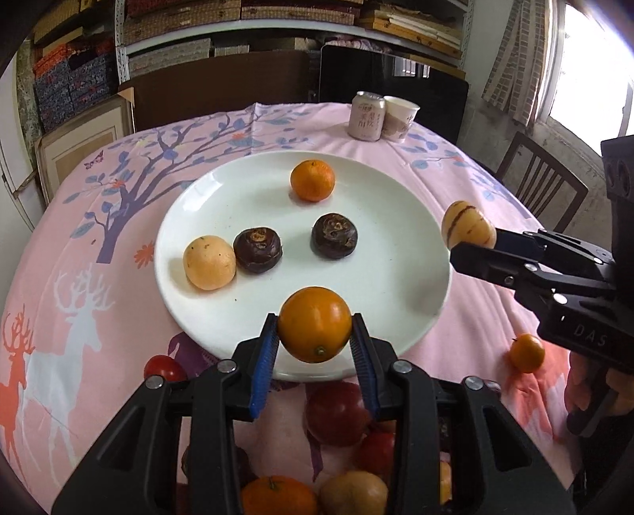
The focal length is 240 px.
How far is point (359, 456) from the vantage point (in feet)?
0.34

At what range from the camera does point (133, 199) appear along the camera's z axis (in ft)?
0.85

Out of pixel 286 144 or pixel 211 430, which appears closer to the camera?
pixel 211 430

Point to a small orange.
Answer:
(526, 353)

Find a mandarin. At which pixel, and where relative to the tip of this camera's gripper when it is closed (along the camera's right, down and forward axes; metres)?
[312,180], offset (-0.001, -0.116, 0.106)

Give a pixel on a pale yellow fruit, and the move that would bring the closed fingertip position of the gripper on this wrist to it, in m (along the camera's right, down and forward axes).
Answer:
(209,262), offset (-0.074, -0.034, 0.032)

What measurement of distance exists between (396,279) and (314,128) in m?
0.36

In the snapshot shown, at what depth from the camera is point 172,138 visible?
1.254 feet

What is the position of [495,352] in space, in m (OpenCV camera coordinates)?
(0.164, 0.082, 0.164)

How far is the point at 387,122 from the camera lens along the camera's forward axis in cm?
40.5

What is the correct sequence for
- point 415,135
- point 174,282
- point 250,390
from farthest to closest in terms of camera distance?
point 415,135 > point 174,282 > point 250,390

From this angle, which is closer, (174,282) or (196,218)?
(174,282)

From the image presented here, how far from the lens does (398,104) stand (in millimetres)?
367

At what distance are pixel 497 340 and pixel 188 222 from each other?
0.31m

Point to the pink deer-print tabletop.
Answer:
(79, 277)

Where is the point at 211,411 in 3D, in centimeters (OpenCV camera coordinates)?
(-2.9, 4.2, 5.4)

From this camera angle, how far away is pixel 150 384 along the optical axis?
6.1 centimetres

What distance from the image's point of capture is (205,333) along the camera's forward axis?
5.23 inches

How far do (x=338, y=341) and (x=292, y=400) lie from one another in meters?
0.07

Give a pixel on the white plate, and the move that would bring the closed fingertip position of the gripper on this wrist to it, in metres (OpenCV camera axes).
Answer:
(396, 254), offset (0.080, -0.041, 0.093)

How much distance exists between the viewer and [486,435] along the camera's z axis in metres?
0.04

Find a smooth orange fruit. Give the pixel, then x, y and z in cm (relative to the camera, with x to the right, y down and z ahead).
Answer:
[314, 324], at (0.0, 2.7, 10.0)

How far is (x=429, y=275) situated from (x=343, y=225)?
0.283 feet
